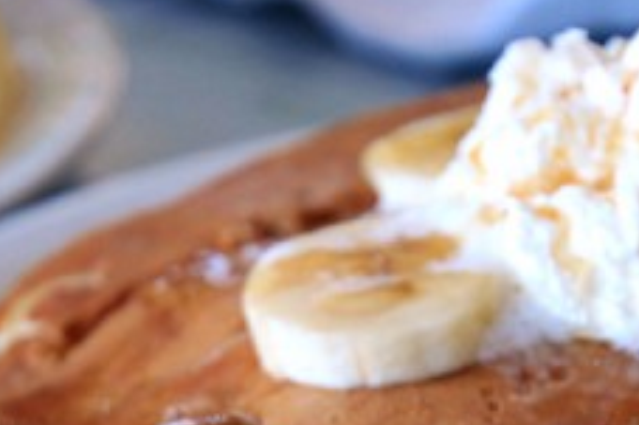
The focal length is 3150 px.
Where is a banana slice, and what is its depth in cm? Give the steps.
Pixel: (367, 305)
Endpoints: (243, 308), (505, 299)
Size in the image = √((505 - 243)² + (308 - 299)²) = 262 px
Real size ≈ 3.3 cm
Distance = focal length · real size / size in the image = 3150 · 3.3 / 262 = 39.7 cm
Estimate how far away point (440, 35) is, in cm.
67.1
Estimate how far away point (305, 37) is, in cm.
71.3
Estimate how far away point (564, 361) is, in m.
0.390
